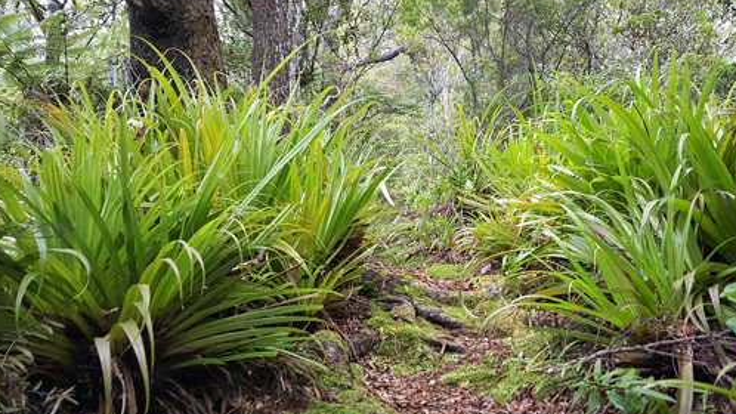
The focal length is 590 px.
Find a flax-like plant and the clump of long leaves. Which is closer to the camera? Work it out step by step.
Flax-like plant: pixel (622, 263), depth ≈ 229.0 cm
Clump of long leaves: pixel (651, 191), depth ≈ 267.7 cm
Compare the depths: 229.0 < 267.7
Answer: flax-like plant
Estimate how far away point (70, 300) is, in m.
1.85
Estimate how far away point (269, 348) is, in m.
2.19
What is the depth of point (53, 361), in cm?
184.5
